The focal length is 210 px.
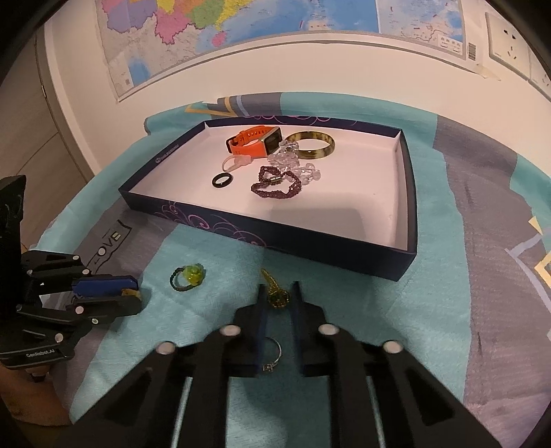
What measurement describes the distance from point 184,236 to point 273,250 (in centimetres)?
8.4

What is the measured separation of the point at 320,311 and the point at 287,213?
97 mm

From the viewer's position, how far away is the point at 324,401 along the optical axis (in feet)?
0.275

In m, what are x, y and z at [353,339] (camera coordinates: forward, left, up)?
(0.072, -0.030, -0.039)

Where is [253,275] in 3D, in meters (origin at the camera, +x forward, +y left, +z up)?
(0.141, 0.016, -0.025)

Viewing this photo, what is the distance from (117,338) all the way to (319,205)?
20.2cm

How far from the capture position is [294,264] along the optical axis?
0.464 ft

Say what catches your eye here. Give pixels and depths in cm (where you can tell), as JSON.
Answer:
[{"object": "purple bead bracelet", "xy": [276, 184]}, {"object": "bangle", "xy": [312, 145]}, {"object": "small pale ring", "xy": [236, 161]}, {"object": "black ring", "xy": [222, 179]}, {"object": "box", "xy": [406, 221], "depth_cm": 13.1}, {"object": "clear bead bracelet", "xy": [293, 165]}]

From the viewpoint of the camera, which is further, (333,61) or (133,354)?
(333,61)

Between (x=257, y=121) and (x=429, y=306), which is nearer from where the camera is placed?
(x=429, y=306)

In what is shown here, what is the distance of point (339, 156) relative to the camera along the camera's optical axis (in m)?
0.217

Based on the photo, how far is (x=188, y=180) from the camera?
0.760ft

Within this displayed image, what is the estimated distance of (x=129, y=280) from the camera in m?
0.137

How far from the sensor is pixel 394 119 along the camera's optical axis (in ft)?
0.786

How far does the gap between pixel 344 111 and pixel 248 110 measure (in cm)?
17.8

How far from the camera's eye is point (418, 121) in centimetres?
22.2

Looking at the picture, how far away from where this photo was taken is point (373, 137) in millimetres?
217

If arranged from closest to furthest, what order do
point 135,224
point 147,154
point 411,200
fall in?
point 411,200 < point 135,224 < point 147,154
